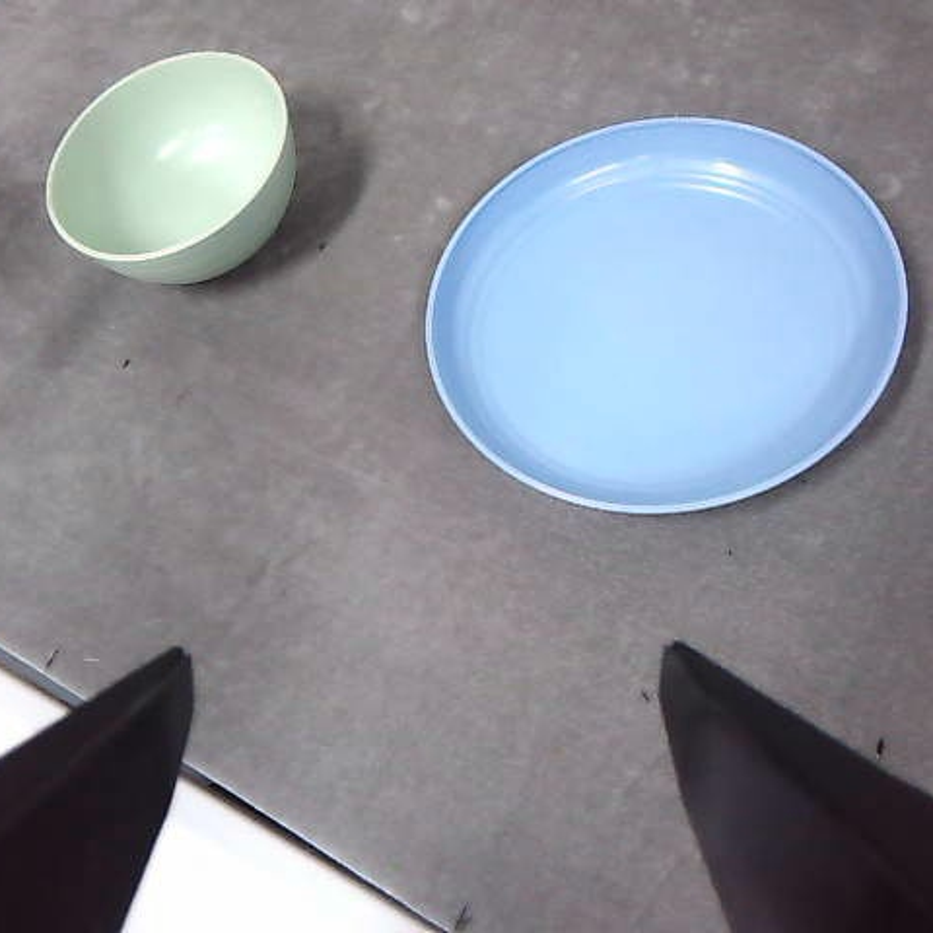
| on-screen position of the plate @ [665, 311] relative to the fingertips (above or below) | above |
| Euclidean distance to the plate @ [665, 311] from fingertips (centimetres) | 31.2 |
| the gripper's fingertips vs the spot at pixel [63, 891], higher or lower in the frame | higher |
